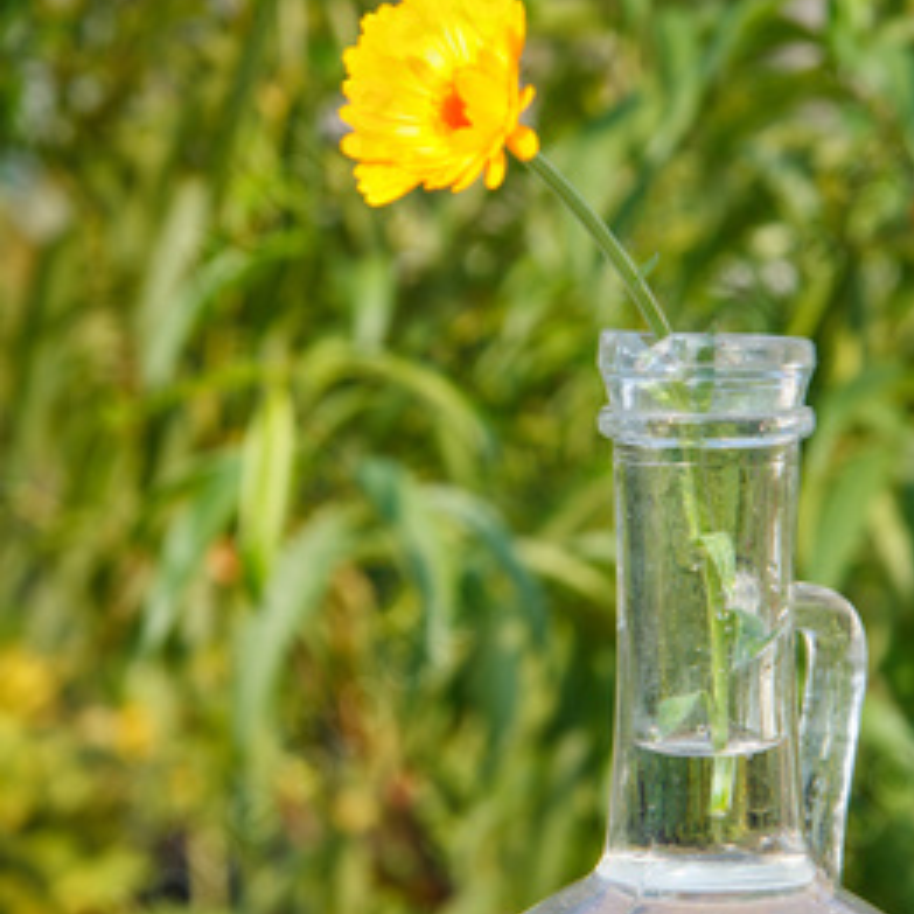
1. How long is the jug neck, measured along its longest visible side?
About 9 cm.
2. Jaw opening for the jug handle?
About 1 cm.
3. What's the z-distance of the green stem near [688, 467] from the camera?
About 58 cm.
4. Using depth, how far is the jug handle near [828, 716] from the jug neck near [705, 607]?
About 5 cm.
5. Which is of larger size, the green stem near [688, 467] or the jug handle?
The green stem.
